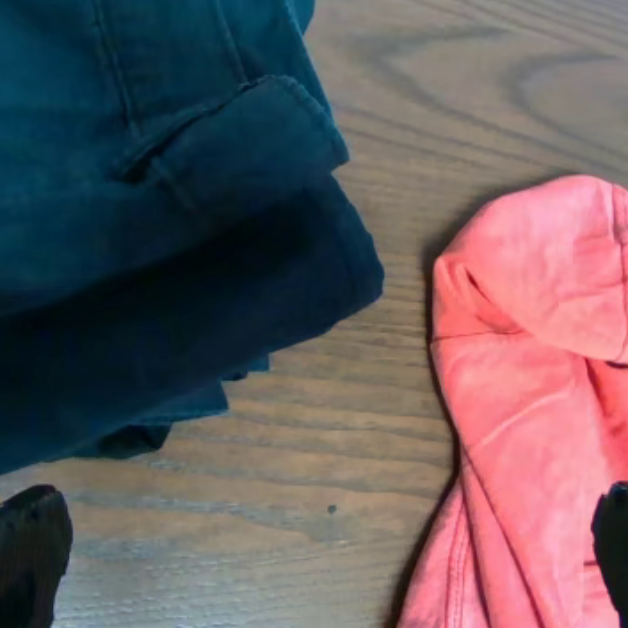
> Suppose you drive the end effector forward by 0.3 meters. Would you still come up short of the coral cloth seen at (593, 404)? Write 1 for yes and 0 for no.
0
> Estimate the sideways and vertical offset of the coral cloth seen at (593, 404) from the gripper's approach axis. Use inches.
right 5.3, down 4.2
